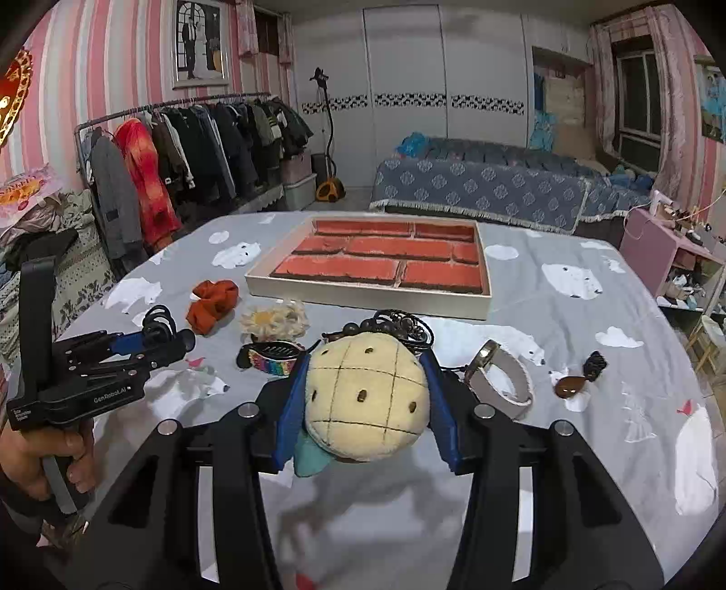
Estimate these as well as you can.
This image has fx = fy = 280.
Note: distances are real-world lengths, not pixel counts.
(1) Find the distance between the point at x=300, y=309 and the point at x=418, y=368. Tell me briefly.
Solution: Roughly 24.8 centimetres in a straight line.
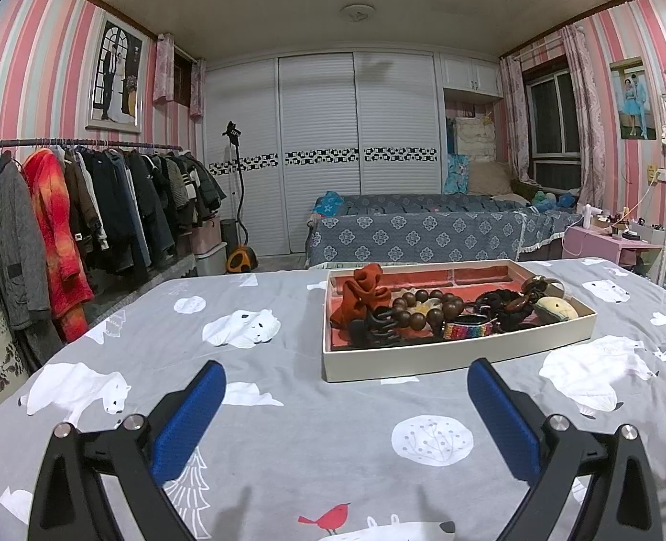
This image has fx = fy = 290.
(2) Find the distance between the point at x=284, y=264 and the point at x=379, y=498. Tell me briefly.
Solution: Roughly 318.0 centimetres in a straight line.
